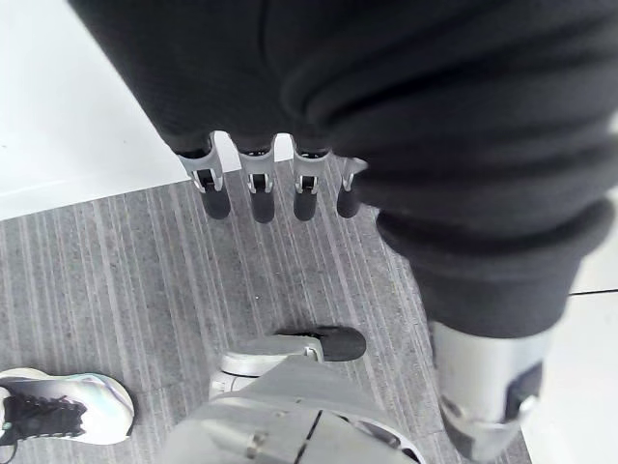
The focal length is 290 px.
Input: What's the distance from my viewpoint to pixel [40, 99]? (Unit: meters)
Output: About 0.358m from the camera.
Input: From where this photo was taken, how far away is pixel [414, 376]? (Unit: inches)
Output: Around 23.2in.
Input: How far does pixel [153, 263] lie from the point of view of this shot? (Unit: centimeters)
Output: Looks like 57.3cm.
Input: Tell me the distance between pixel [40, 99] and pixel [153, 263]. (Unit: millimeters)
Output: Approximately 308mm.
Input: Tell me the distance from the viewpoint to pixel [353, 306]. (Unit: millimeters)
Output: Approximately 589mm.
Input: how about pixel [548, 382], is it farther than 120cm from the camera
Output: No.
